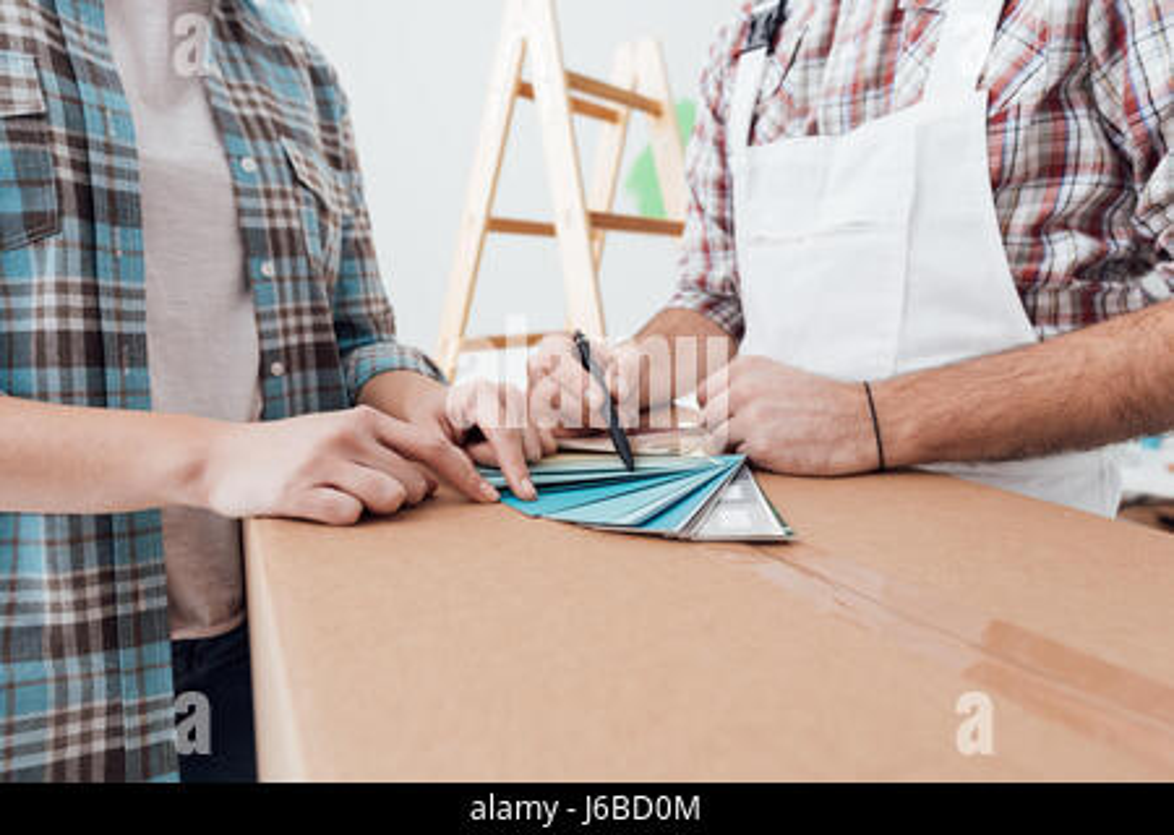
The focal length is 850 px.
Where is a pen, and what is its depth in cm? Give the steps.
Location: (606, 403)
Endpoints: (577, 332), (632, 470)
Size in pixels = sqrt((632 - 577)**2 + (470 - 332)**2) = 149 px
Actual size ~ 10.8 cm
Depth = focal length * actual size / size in pixels = 850 * 10.8 / 149 = 61.6 cm
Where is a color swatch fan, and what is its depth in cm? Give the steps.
Location: (653, 497)
Endpoints: (489, 481), (781, 517)
Size in pixels = sqrt((781 - 489)**2 + (517 - 481)**2) = 294 px
Actual size ~ 19.1 cm
Depth = focal length * actual size / size in pixels = 850 * 19.1 / 294 = 55.2 cm
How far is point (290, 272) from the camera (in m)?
0.70
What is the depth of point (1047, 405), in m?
0.63
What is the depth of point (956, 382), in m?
0.66
